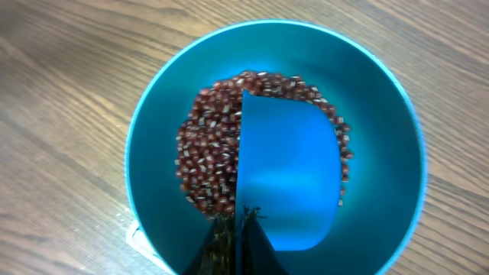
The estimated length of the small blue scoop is 70 millimeters.
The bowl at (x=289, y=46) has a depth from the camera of 152 millimeters.
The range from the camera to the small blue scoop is 102 millimeters.
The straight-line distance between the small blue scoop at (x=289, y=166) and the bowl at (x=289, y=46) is 85 millimeters.
